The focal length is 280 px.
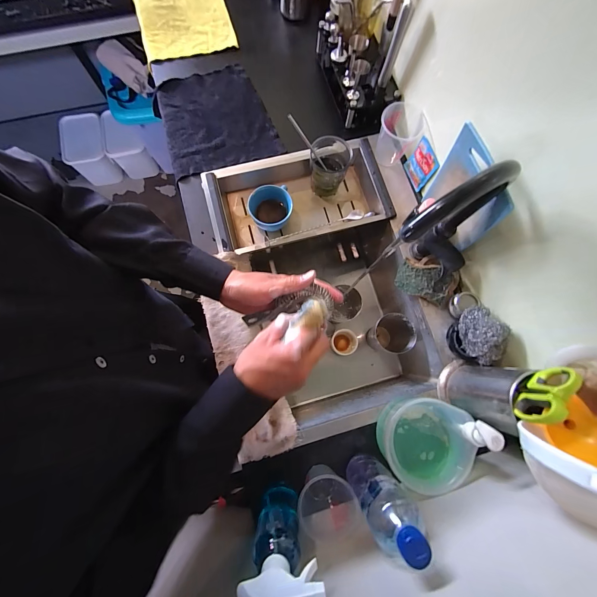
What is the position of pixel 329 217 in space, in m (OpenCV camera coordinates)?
(0.073, -0.190, 0.663)

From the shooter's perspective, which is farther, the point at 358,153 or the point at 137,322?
the point at 358,153

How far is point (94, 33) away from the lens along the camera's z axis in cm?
95.8

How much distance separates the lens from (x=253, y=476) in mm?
666

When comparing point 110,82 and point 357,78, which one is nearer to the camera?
point 357,78

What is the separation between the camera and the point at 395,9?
53.7cm

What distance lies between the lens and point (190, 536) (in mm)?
541

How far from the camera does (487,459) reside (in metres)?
0.497

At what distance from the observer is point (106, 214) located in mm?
344

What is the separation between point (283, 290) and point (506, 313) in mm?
390

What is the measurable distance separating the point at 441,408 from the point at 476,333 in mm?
142

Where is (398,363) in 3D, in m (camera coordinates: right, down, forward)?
(0.263, 0.173, 0.745)

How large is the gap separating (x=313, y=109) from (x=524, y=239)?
0.638m

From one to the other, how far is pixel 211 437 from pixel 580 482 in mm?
374

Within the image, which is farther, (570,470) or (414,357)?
(414,357)

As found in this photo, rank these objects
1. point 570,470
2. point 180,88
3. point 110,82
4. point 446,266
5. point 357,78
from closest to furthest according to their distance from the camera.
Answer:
point 570,470
point 446,266
point 357,78
point 180,88
point 110,82

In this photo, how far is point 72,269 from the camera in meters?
0.274

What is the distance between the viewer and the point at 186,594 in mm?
398

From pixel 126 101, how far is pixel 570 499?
172.4 centimetres

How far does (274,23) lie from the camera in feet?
2.382

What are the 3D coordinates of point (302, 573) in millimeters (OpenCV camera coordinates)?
(4, 298, 306)

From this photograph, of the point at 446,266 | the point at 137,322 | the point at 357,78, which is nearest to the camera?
the point at 137,322

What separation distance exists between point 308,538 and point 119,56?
1610 mm
